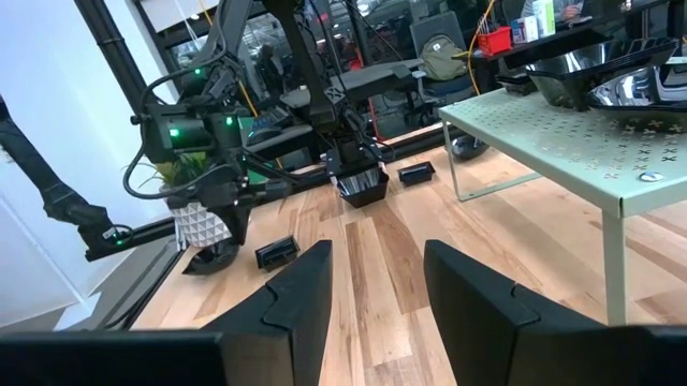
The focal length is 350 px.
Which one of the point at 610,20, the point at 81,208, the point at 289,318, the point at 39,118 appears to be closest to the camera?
the point at 289,318

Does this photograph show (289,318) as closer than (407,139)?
Yes

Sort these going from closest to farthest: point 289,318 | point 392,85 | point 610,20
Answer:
point 289,318 → point 392,85 → point 610,20

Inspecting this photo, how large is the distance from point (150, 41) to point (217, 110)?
3470 mm

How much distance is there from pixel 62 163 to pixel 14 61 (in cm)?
72.8

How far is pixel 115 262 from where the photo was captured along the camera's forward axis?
2992 millimetres

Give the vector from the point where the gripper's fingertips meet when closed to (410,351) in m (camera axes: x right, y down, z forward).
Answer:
(0.040, 0.114, 0.183)

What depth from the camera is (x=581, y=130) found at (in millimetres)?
257

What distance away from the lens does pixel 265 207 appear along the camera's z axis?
73.0cm

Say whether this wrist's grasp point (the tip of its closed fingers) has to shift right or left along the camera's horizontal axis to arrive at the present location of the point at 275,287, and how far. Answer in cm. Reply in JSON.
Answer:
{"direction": "left", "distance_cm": 2.6}

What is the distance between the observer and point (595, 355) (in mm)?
42

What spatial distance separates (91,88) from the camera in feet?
9.005

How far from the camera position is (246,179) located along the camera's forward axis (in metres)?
0.521

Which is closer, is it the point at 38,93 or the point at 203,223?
the point at 203,223

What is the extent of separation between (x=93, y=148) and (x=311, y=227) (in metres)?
2.951

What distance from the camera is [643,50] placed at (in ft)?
0.860

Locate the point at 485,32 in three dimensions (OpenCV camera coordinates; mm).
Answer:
(911, -1085, 2341)

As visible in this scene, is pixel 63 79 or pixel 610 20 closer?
pixel 610 20

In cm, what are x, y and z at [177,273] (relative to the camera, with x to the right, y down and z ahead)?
(-28.4, 13.3, 57.0)

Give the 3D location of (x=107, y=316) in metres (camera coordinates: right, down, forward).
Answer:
(-1.589, 0.810, 2.258)

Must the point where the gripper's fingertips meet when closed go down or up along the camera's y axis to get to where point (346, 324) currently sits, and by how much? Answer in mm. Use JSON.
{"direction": "down", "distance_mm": 111}

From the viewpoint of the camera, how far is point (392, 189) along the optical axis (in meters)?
0.615

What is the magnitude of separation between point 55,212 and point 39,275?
2578mm

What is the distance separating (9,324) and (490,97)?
3781 millimetres

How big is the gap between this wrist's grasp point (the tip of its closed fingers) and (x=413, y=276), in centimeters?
28.7

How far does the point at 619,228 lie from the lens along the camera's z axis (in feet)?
0.594

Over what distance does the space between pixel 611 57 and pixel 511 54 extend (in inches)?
91.01
